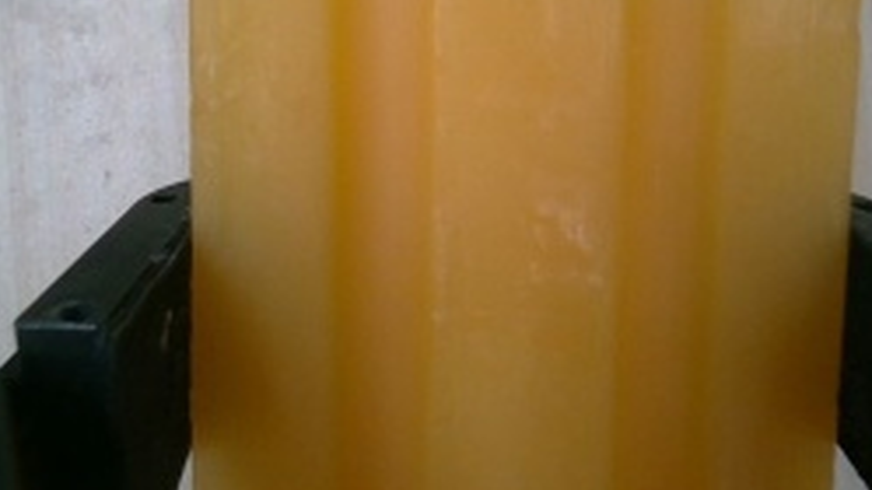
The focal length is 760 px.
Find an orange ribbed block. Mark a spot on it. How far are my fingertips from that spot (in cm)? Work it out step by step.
Where the fingertips would meet: pixel (486, 208), depth ≈ 11.2 cm
Orange ribbed block: pixel (523, 26), depth ≈ 7.3 cm
Ahead = object depth − fingertip depth = 7.3 − 11.2 = -3.9 cm
Right of the fingertips ≈ 0.0 cm
Down from the fingertips ≈ -2.0 cm
Distance = √(ahead² + right² + down²) = √((-3.9)² + 0.0² + (-2.0)²) = 4.4 cm
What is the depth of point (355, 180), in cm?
7.7
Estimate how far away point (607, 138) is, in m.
0.074
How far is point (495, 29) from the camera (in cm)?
7.3
